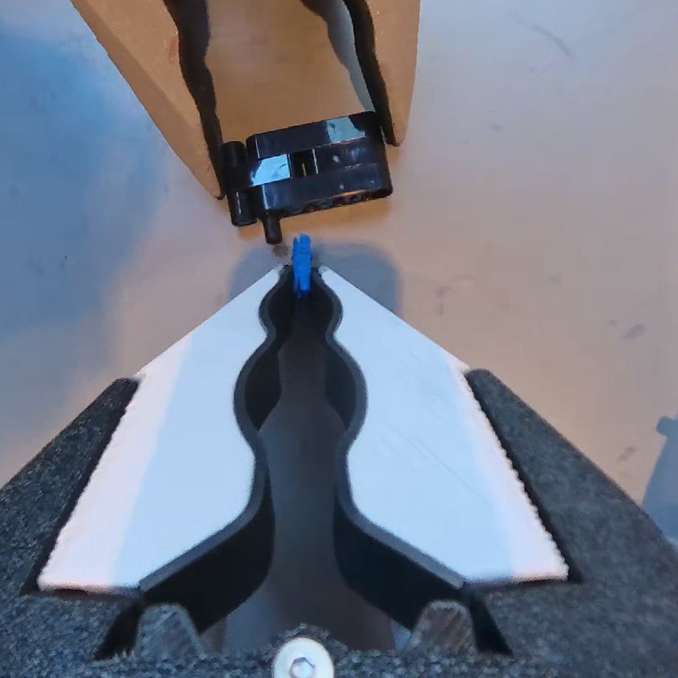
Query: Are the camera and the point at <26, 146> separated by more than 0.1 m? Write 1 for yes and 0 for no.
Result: 1
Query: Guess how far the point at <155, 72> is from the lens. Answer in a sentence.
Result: Relative to the camera, the point at <155, 72> sits at a depth of 0.124 m.
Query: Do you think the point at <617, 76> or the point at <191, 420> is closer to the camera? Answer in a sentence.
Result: Checking the point at <617, 76> against the point at <191, 420>, the one with less depth is the point at <191, 420>.
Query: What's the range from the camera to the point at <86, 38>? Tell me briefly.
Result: The point at <86, 38> is at a depth of 0.170 m.
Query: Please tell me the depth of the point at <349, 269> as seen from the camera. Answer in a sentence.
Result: The point at <349, 269> has a depth from the camera of 0.154 m.
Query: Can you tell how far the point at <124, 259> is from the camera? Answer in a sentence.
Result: The point at <124, 259> appears at a camera distance of 0.159 m.
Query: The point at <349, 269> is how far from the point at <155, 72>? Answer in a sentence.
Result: The distance separating the point at <155, 72> and the point at <349, 269> is roughly 0.070 m.
